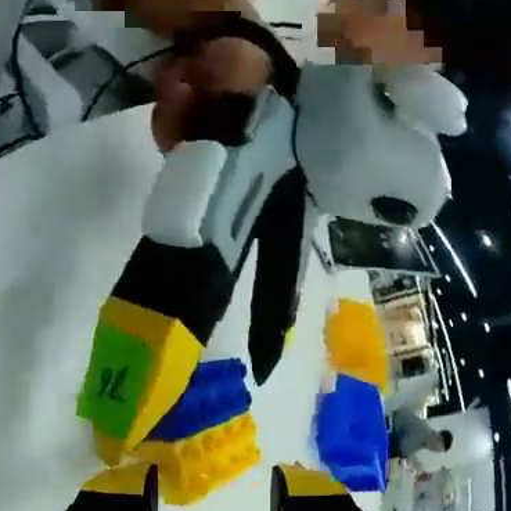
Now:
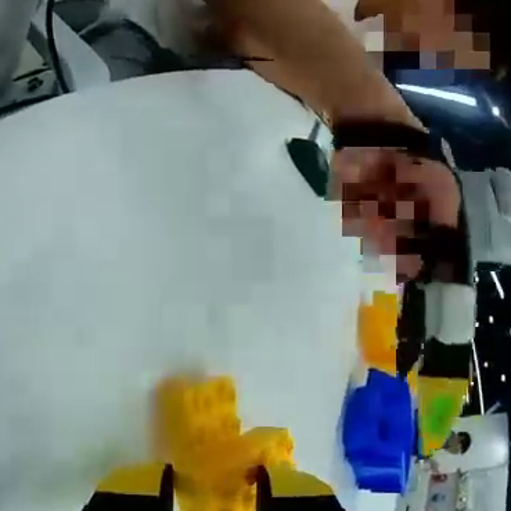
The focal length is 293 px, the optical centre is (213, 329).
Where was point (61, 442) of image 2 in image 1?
[43, 440]
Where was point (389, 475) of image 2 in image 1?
[367, 475]
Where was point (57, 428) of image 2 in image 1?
[38, 427]
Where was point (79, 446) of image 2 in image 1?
[59, 444]
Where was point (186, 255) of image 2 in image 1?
hidden
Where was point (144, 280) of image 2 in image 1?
hidden
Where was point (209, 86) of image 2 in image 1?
hidden
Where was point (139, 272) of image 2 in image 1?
hidden
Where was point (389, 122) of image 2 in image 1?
moved
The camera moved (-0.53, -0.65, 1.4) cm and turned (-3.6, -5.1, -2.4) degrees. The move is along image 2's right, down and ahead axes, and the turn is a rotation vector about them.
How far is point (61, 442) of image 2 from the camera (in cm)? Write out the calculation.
In image 1: (43, 440)
Lens distortion: too large to triangulate
Depth by eye ≈ 9.8 cm
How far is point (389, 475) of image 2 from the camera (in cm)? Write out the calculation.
In image 1: (367, 475)
Lens distortion: too large to triangulate
Depth by eye ≈ 29.9 cm
